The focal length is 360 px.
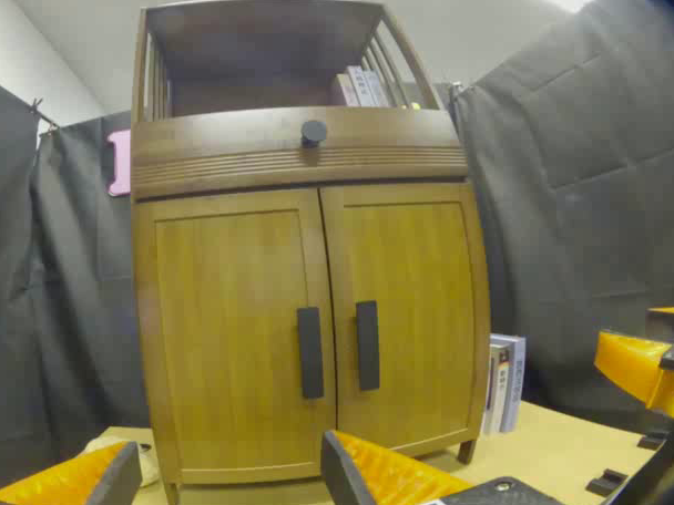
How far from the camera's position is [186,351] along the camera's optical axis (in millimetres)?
440

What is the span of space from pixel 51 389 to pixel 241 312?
3.337 feet

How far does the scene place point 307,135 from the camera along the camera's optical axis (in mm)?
500

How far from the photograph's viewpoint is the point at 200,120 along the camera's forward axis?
19.16 inches

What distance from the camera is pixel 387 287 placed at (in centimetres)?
51.2

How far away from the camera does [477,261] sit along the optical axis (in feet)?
1.715

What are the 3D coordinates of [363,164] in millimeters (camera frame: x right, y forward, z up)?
(45, 529, 150)

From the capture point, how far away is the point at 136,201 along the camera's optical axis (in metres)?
0.444

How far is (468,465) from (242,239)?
1.993ft

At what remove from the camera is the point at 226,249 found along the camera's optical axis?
1.546 ft

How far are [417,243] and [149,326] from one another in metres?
0.410

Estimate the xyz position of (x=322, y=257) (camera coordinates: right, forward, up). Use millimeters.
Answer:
(-21, 506, -8)

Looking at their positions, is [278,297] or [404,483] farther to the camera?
[278,297]

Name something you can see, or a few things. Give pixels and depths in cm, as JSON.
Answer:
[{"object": "wooden shoe cabinet", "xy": [308, 299], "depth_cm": 49.3}, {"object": "round knob", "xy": [314, 132], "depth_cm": 50.5}]

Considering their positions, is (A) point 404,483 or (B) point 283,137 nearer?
(A) point 404,483

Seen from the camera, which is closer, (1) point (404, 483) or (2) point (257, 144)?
(1) point (404, 483)

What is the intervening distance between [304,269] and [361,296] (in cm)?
9.4

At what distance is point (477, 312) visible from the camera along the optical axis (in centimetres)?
51.7
